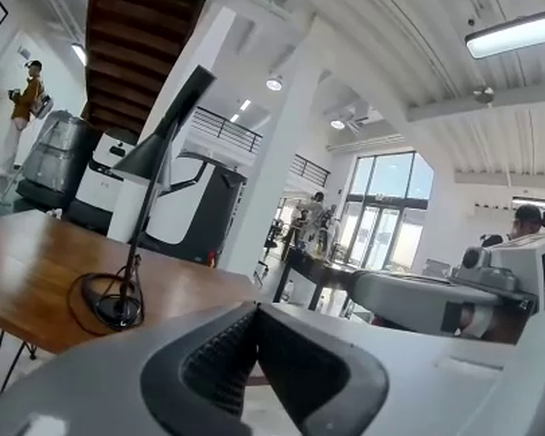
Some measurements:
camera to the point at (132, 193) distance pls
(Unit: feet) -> 4.1
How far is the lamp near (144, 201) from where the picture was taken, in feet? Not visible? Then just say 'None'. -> 1.1
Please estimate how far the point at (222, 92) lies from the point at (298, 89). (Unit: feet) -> 19.2
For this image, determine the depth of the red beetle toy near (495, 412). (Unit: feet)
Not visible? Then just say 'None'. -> None
